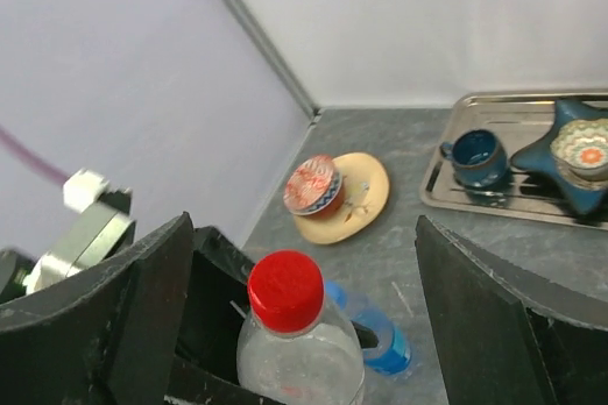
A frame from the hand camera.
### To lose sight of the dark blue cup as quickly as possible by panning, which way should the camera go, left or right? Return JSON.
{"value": "left"}

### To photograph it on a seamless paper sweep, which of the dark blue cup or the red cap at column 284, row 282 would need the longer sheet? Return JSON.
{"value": "the dark blue cup"}

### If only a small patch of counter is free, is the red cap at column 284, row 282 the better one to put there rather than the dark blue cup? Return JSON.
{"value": "yes"}

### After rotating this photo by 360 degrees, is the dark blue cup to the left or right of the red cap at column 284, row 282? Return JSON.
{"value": "right"}

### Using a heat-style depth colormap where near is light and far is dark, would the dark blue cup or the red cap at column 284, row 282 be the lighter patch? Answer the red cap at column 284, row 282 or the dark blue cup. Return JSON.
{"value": "the red cap"}

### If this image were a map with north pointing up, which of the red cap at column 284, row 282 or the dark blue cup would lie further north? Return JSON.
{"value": "the dark blue cup"}

